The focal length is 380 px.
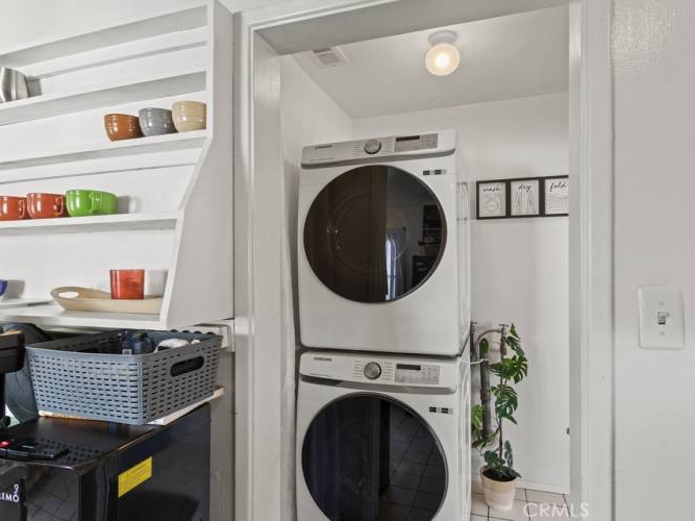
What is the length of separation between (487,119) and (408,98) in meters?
0.52

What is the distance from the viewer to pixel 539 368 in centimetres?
222

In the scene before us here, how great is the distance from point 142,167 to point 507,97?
6.75 feet

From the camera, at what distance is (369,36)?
1168 mm

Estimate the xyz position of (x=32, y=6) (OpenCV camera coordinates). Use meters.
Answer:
(-1.14, -0.92, 1.44)

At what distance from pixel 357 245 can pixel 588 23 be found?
1015mm

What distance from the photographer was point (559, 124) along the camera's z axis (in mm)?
2200

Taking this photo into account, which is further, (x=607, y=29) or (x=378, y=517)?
(x=378, y=517)

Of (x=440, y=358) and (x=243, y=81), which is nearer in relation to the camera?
(x=243, y=81)

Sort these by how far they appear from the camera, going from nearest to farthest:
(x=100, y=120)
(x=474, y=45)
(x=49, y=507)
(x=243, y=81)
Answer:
(x=49, y=507) → (x=243, y=81) → (x=100, y=120) → (x=474, y=45)

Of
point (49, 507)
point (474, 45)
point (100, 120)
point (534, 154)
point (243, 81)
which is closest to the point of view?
point (49, 507)

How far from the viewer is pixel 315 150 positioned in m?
1.65

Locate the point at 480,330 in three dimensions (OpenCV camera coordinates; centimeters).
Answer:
(84, 44, 231)

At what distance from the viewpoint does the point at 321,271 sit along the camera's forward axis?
160 cm

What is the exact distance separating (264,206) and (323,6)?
0.58 meters

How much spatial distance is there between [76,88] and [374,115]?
1697 mm

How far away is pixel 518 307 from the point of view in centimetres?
225

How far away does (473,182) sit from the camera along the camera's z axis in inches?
93.2

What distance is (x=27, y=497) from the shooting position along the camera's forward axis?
73 cm

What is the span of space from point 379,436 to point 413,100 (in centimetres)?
192

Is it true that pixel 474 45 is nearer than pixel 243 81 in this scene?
No

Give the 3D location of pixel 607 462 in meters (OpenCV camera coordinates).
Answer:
(0.57, 0.44, 0.79)

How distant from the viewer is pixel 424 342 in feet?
4.73
